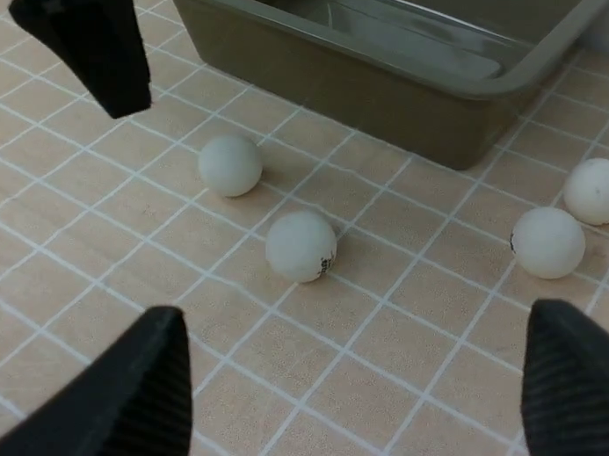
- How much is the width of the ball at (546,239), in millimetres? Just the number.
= 39
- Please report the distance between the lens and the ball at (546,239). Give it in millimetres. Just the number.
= 430
